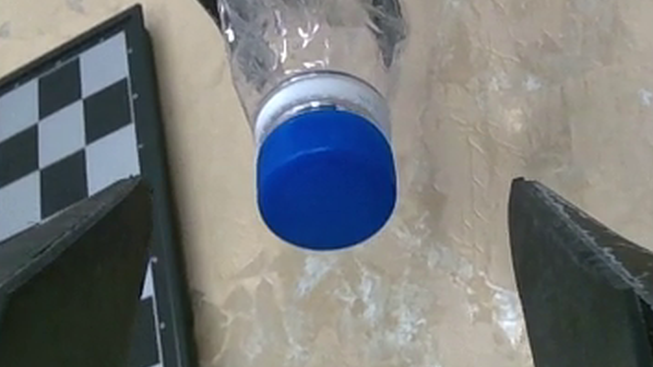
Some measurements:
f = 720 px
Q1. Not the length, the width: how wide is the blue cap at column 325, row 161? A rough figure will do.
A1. 3 cm

